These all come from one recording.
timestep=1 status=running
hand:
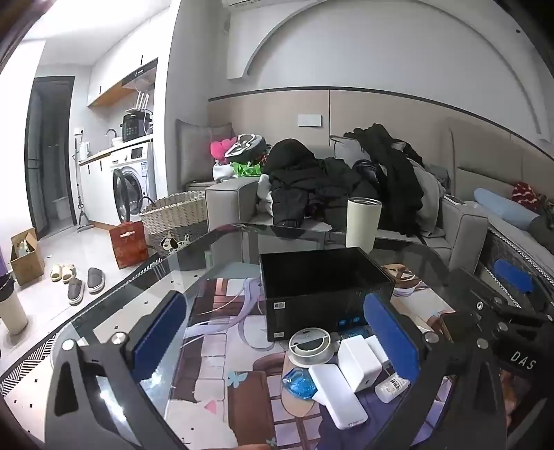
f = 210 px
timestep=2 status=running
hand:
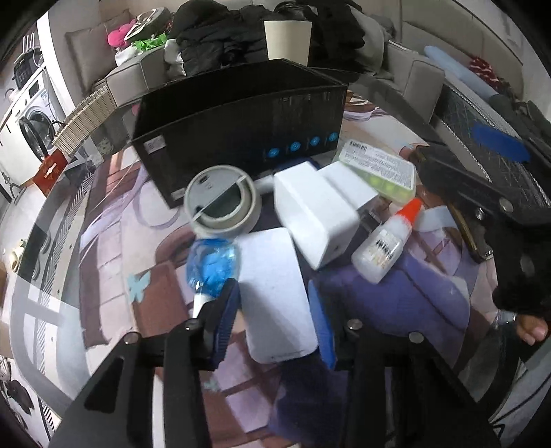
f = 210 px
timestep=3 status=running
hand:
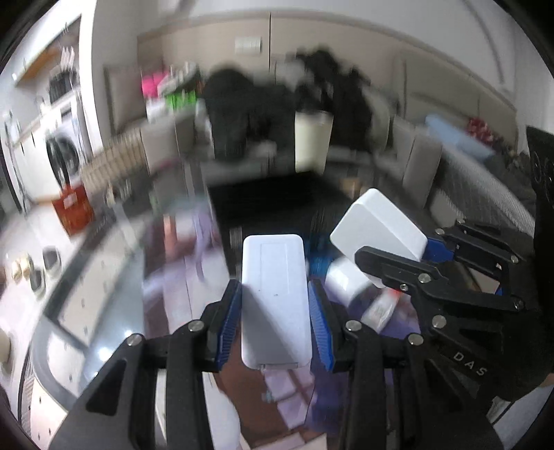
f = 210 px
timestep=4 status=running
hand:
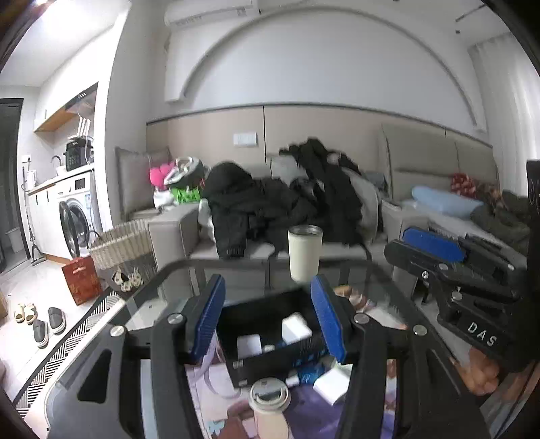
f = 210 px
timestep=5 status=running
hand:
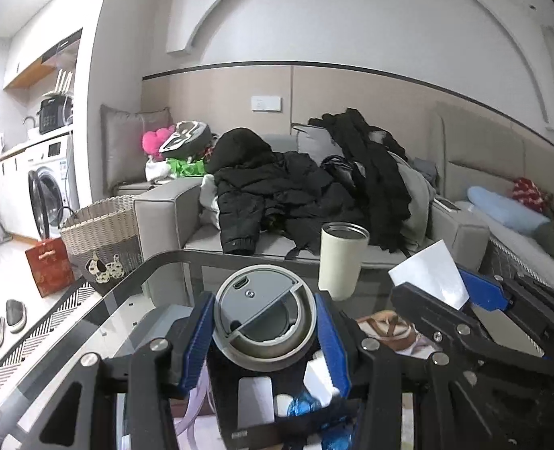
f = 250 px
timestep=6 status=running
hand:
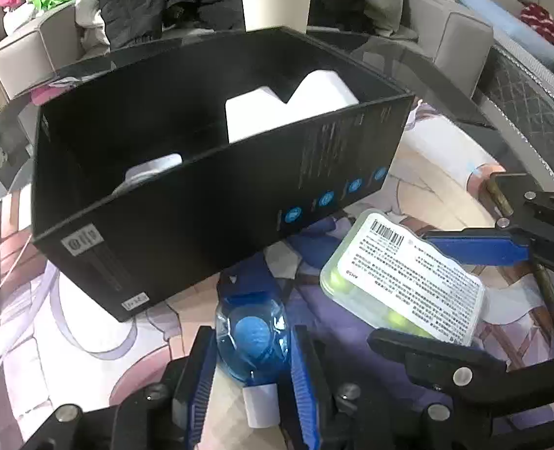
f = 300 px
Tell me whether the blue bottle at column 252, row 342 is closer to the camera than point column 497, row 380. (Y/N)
N
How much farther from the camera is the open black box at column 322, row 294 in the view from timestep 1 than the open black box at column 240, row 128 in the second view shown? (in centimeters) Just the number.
9.7
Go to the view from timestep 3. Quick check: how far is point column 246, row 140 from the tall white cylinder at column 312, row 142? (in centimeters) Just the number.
49.2
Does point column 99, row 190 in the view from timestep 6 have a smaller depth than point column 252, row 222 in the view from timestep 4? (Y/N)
Y
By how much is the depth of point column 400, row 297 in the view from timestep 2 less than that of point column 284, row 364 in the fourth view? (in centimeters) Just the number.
12.1
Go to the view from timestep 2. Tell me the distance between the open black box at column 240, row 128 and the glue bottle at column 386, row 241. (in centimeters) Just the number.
12.9
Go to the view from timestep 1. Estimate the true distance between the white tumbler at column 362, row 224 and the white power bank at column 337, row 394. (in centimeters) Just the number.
37.6
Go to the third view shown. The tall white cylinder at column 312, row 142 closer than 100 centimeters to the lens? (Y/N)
Y
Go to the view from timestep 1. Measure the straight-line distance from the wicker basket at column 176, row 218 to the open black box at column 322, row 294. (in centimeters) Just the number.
107.2
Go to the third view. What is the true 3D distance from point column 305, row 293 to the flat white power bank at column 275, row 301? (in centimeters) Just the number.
1.8
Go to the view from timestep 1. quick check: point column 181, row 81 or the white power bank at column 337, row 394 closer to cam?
white power bank at column 337, row 394
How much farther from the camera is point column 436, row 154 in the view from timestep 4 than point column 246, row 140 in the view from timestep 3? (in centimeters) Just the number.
42.1
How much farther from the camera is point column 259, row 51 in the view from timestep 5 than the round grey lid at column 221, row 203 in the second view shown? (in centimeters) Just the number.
112.3
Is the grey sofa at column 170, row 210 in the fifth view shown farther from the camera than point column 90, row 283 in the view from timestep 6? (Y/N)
Y
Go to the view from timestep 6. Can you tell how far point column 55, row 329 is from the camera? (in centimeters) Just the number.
12.3
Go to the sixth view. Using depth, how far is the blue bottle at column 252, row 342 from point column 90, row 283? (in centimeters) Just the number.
7.0
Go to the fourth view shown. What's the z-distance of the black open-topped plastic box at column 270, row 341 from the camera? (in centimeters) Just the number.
32.0
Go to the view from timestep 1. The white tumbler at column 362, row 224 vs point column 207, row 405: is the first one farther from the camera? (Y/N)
Y
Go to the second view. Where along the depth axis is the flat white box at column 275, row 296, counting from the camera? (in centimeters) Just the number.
12.3
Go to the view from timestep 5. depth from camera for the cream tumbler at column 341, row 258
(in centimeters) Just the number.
40.5
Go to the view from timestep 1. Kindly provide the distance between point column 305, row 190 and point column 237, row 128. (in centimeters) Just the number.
95.5
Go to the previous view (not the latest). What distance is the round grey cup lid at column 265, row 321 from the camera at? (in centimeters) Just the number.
11.2
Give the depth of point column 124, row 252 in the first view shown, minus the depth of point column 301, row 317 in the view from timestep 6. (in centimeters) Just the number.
106.5
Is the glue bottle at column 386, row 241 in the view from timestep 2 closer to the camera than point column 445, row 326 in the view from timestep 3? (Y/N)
N
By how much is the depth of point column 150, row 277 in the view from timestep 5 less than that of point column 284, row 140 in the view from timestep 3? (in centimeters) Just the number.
34.4
